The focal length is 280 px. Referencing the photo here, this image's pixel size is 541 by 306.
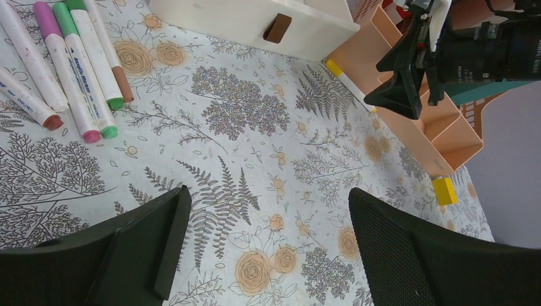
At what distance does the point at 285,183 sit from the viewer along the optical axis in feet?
1.062

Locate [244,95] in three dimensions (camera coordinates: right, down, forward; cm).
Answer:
(-3.3, -7.2, 32.8)

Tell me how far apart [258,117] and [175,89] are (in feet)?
0.327

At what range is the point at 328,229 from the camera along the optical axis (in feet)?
1.119

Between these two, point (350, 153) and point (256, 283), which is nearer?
point (256, 283)

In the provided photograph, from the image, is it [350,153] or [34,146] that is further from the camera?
[350,153]

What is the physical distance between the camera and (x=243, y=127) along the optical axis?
1.028ft

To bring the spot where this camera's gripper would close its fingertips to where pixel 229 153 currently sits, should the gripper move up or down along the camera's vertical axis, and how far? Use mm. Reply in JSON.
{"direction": "up", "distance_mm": 21}

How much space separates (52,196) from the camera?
196 mm

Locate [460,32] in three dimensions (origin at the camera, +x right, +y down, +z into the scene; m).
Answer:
(0.197, -0.128, 0.282)

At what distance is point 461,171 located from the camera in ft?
2.094

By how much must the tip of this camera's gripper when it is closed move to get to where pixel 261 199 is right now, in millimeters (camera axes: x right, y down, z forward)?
(-9, 28, 148)

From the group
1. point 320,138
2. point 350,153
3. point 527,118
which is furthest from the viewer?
point 527,118

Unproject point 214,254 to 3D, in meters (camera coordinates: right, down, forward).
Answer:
(-0.053, 0.090, 0.250)

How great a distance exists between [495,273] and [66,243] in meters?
0.098

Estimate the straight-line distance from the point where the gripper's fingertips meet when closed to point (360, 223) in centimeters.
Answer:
5.0

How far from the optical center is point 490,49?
0.263 meters

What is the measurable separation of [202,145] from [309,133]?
0.155 metres

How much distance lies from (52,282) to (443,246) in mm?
89

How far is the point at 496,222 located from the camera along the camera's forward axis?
68.9 cm

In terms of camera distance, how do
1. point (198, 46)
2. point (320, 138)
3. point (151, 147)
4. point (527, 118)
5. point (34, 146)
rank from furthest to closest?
point (527, 118) → point (320, 138) → point (198, 46) → point (151, 147) → point (34, 146)

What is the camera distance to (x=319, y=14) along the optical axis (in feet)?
1.106

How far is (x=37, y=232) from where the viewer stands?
18.5 cm

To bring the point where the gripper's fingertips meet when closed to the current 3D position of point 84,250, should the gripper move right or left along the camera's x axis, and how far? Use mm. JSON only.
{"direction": "left", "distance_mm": 43}

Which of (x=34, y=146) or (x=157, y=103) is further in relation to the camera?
(x=157, y=103)

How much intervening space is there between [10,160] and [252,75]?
0.247m

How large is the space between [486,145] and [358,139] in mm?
482
